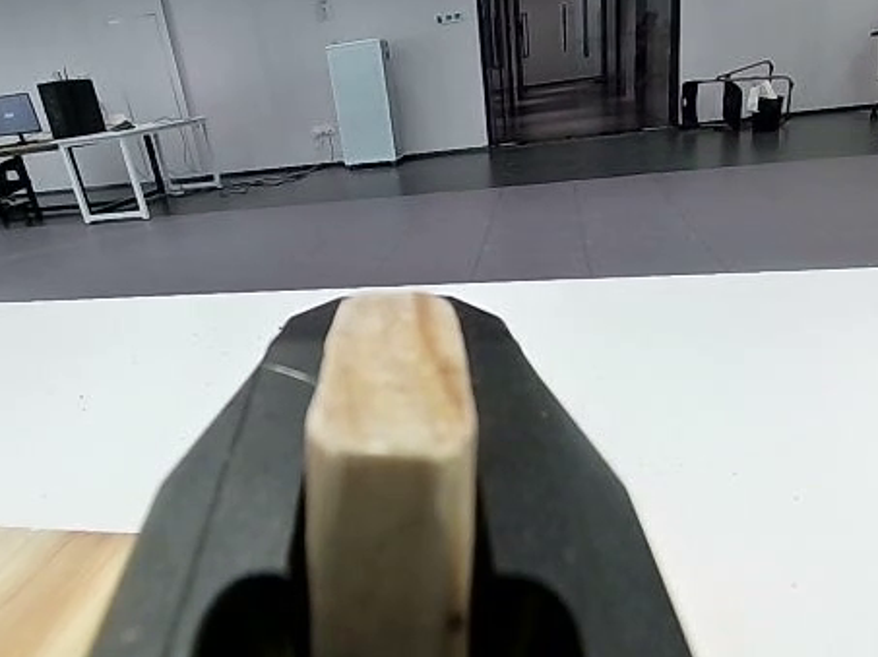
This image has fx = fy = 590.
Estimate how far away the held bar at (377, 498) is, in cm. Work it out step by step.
Real span ~ 1.7 cm
Endpoints: (305, 498), (475, 498)
Apparent span = 475 - 305 = 170 px
Distance from the camera = focal length * real span / apparent span = 590 * 1.7 / 170 = 5.9 cm
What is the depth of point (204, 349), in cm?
39.2
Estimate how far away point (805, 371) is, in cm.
28.2
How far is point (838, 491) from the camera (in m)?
0.21
